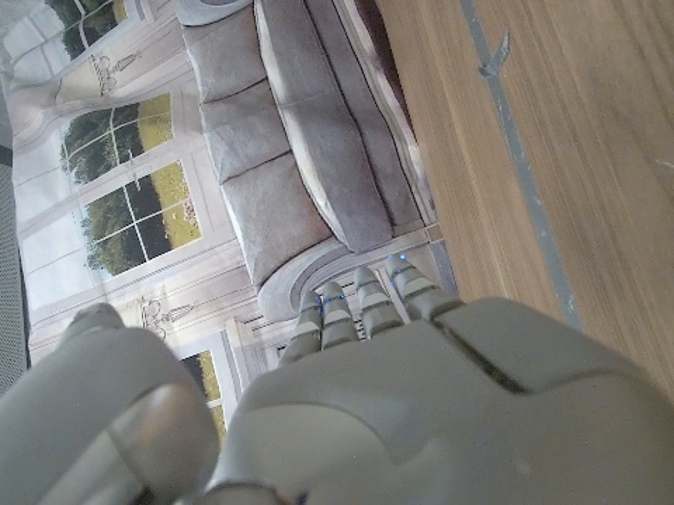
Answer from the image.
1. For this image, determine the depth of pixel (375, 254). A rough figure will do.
Approx. 55 cm
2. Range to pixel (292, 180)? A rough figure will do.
Approx. 56 cm
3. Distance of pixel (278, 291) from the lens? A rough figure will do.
Approx. 55 cm
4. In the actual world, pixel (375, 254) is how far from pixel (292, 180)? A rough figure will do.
Approx. 19 cm
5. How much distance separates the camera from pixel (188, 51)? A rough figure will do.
Approx. 66 cm
